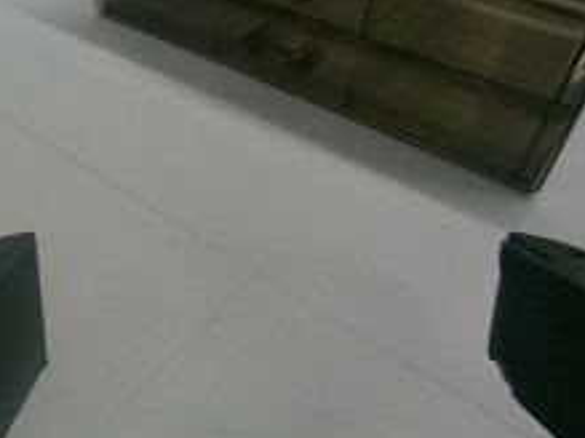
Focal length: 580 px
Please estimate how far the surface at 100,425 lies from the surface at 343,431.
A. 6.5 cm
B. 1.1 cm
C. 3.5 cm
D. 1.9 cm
A
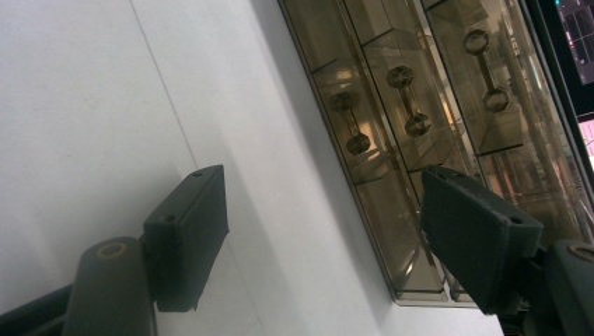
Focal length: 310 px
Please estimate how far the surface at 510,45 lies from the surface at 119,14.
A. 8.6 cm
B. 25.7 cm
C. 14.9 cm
C
